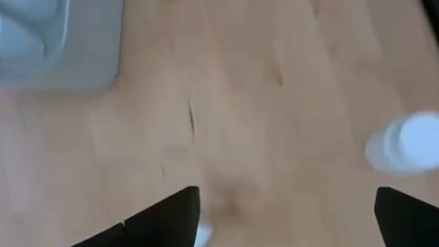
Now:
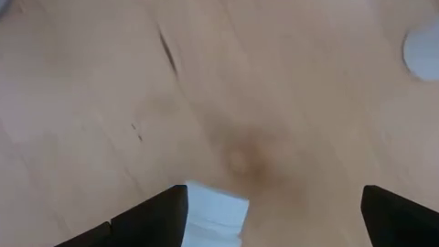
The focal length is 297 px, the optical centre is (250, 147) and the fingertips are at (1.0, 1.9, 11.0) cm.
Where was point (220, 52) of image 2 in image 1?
[225, 124]
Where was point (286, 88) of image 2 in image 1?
[266, 156]
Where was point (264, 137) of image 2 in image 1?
[243, 188]
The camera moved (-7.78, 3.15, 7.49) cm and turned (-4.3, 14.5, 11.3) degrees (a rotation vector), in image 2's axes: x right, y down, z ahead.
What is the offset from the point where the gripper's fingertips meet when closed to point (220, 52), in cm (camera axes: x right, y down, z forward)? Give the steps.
In image 1: (225, 124)
Lens distortion: small
With the camera's turn undone = (225, 124) rotated by (4.3, -14.5, -11.3) degrees = (139, 113)
Parallax in x = 139 - 220 = -81 px
Pixels from centre = 139 - 250 = -111 px
Depth = (focal length · move right - pixels from centre · move ahead) / parallax = (297 · (-7.78) - (-111) · 7.49) / (-81) = (-2310.66 - (-831.39)) / (-81) = -1479.27 / (-81) = 18.3 cm
Right of the camera = (x - centre x) · depth / focal length = (220 - 250) · 18.3 / 297 = -1.8 cm
Down from the camera = (y - centre y) · depth / focal length = (52 - 147) · 18.3 / 297 = -5.9 cm
From the fingertips = (right, down, depth) - fingertips = (-1.8, -5.9, 18.3) - (1.0, 1.9, 11.0) = (-2.8, -7.8, 7.3) cm
Would the fingertips close on that exact spot? no
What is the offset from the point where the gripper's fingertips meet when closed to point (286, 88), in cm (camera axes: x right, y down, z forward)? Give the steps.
In image 1: (266, 156)
Lens distortion: small
With the camera's turn undone = (266, 156) rotated by (4.3, -14.5, -11.3) degrees = (190, 138)
Parallax in x = 190 - 286 = -96 px
Pixels from centre = 190 - 250 = -60 px
Depth = (focal length · move right - pixels from centre · move ahead) / parallax = (297 · (-7.78) - (-60) · 7.49) / (-96) = (-2310.66 - (-449.4)) / (-96) = -1861.26 / (-96) = 19.4 cm
Right of the camera = (x - centre x) · depth / focal length = (286 - 250) · 19.4 / 297 = 2.4 cm
Down from the camera = (y - centre y) · depth / focal length = (88 - 147) · 19.4 / 297 = -3.9 cm
From the fingertips = (right, down, depth) - fingertips = (2.4, -3.9, 19.4) - (1.0, 1.9, 11.0) = (1.4, -5.8, 8.4) cm
Would the fingertips close on that exact spot? no
